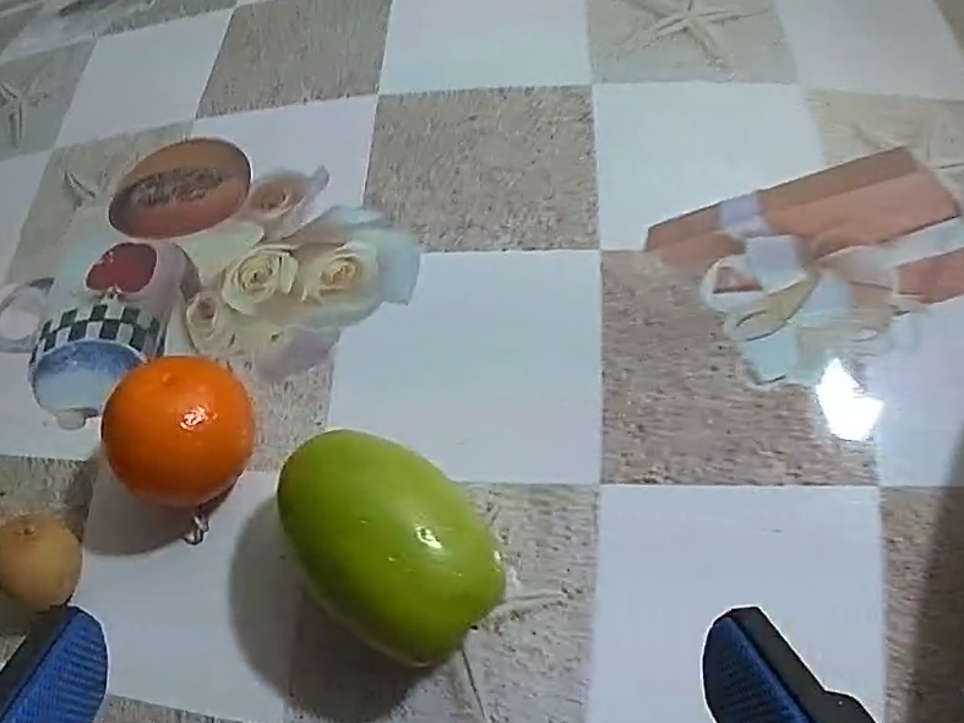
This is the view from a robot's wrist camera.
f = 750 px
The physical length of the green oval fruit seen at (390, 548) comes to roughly 50 mm.
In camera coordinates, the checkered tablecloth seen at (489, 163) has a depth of 202 mm.
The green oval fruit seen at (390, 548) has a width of 34 mm.
